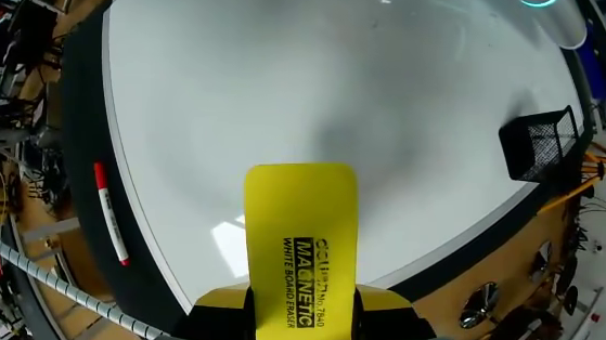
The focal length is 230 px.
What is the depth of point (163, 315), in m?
0.239
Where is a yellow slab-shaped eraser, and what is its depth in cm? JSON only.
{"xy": [301, 207], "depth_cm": 9.2}
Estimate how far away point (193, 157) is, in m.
0.215
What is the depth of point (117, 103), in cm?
20.9
